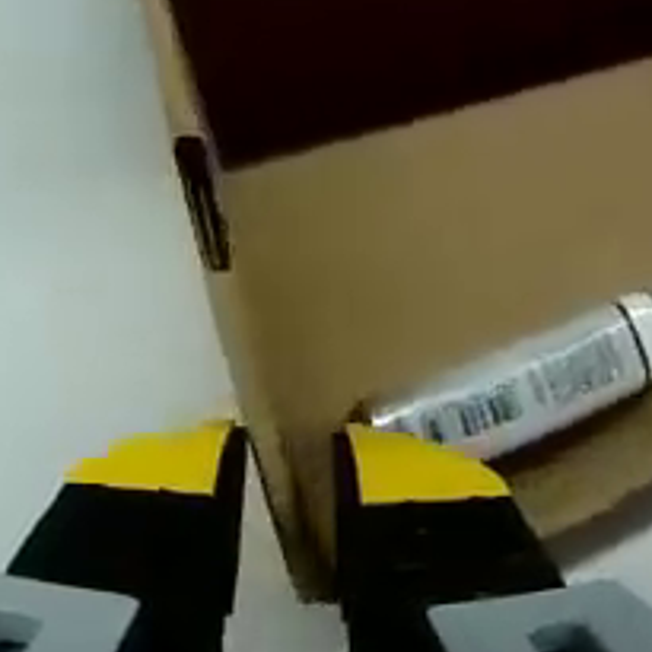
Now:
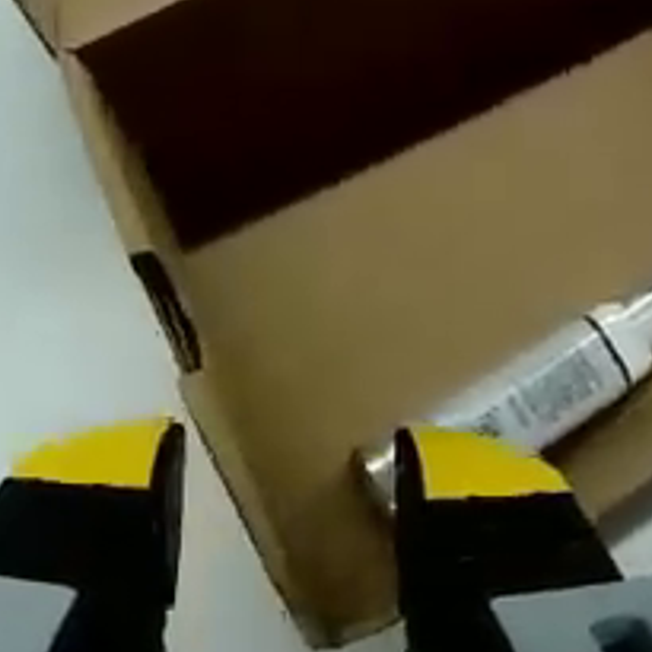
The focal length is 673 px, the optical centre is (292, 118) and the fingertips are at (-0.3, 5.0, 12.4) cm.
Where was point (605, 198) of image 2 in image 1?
[643, 194]
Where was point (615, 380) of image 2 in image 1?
[636, 372]
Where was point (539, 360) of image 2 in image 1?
[565, 338]
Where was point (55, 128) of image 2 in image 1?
[106, 30]
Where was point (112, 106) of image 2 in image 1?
out of view
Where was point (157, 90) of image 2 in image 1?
out of view
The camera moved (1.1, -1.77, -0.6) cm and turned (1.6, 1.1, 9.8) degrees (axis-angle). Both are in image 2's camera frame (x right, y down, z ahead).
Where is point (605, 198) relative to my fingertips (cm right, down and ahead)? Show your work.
Match in image 1: (643, 194)
Lens distortion: too large to triangulate
Estimated depth ~ 22.8 cm
Right of the camera ~ 11.6 cm
Down from the camera ~ 2.9 cm
Offset = (right, down, depth) - fingertips = (11.6, 2.9, 22.8) - (-0.3, 5.0, 12.4) = (11.9, -2.1, 10.4) cm
Between the fingers? no
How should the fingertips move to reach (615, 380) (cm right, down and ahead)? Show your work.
Match in image 1: (636, 372)
Lens distortion: too large to triangulate
Estimated depth ~ 16.9 cm
Right of the camera ~ 9.4 cm
Down from the camera ~ 7.6 cm
Offset = (right, down, depth) - fingertips = (9.4, 7.6, 16.9) - (-0.3, 5.0, 12.4) = (9.7, 2.6, 4.5) cm
Between the fingers? no
